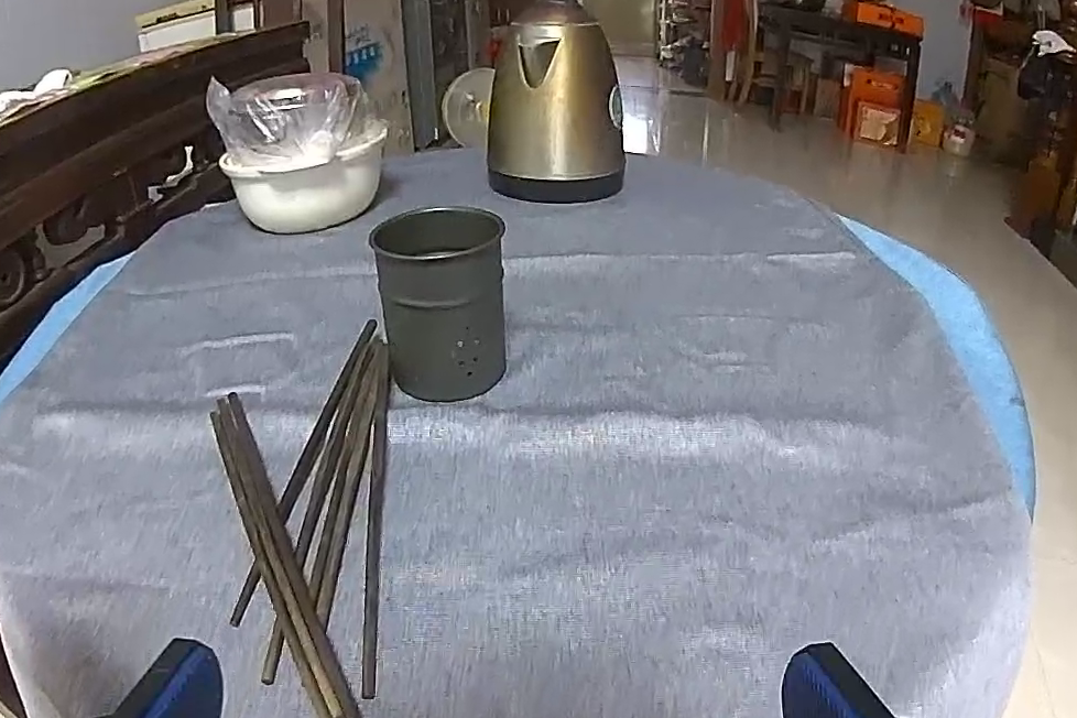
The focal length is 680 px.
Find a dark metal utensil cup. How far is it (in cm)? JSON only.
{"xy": [441, 304], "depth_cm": 37.5}
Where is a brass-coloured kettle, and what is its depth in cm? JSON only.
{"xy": [557, 110], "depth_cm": 62.8}
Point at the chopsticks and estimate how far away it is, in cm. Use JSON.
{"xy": [318, 515], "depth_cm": 34.8}
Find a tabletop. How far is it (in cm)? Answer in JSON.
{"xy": [707, 548], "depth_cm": 31.7}
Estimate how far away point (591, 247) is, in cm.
59.0
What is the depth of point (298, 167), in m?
0.59
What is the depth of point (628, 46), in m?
4.33
